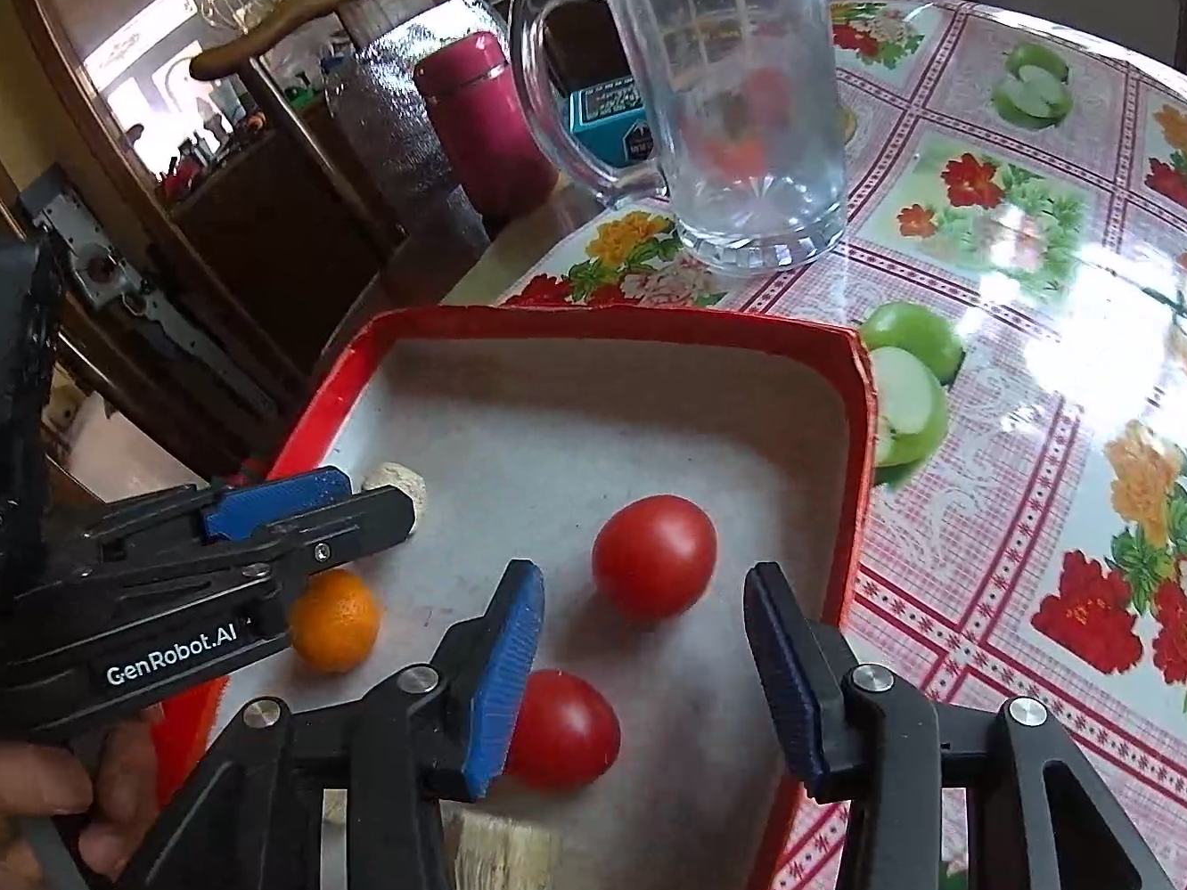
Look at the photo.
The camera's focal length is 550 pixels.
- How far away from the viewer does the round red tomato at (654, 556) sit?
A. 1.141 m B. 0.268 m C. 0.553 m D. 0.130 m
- D.
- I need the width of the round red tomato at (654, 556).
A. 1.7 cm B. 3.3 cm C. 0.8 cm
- B.
